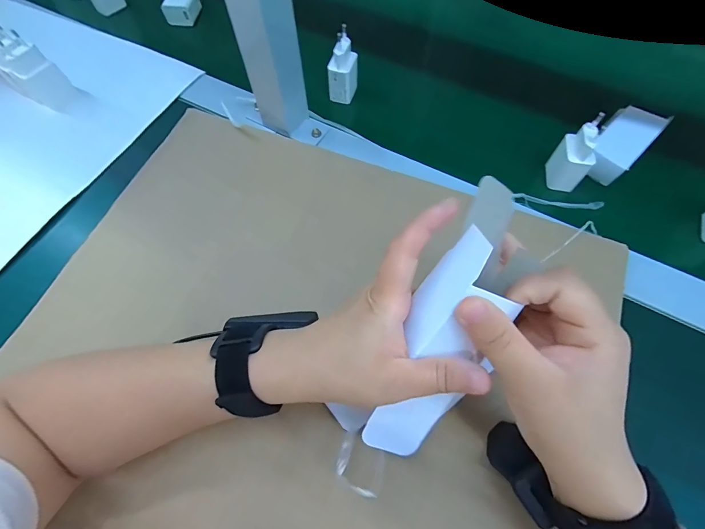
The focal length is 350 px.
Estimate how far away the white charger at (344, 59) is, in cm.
42.1
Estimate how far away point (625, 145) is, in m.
0.38
